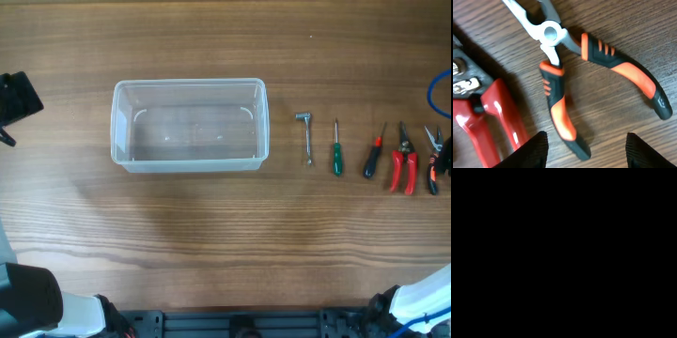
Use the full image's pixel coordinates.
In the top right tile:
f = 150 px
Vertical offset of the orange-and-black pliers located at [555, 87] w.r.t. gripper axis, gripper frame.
0.024 m up
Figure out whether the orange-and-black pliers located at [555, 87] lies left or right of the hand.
left
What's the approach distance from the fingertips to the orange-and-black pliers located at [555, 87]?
0.024 m
